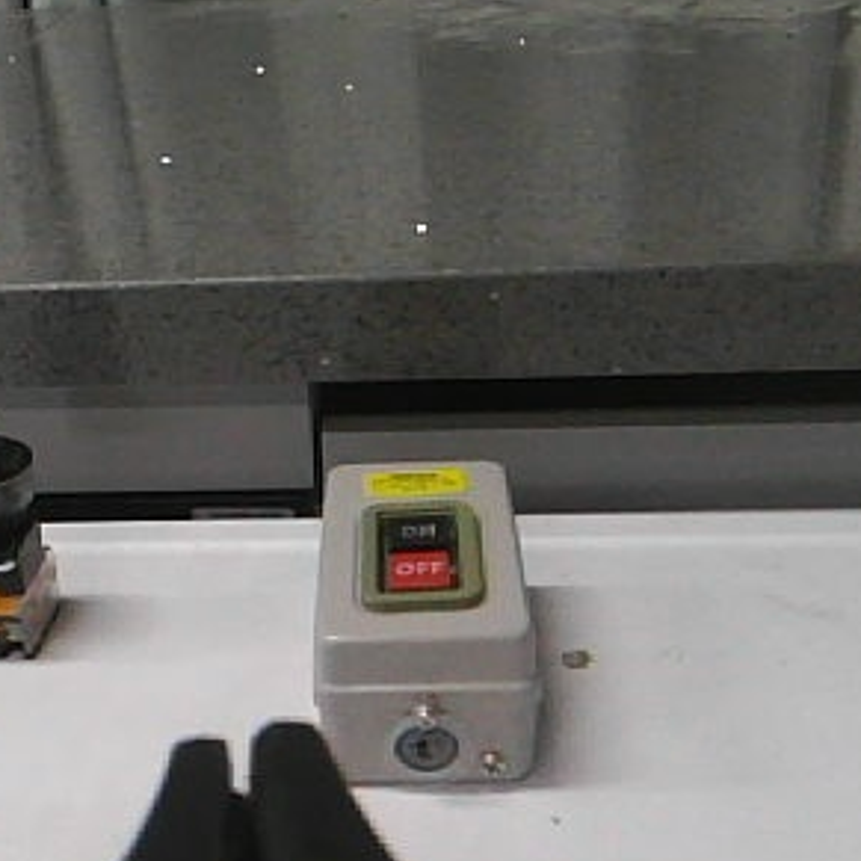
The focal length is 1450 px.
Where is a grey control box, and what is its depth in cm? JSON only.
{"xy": [430, 699], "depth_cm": 38.1}
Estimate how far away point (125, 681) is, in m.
0.453
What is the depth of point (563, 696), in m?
0.429
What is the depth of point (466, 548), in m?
0.408
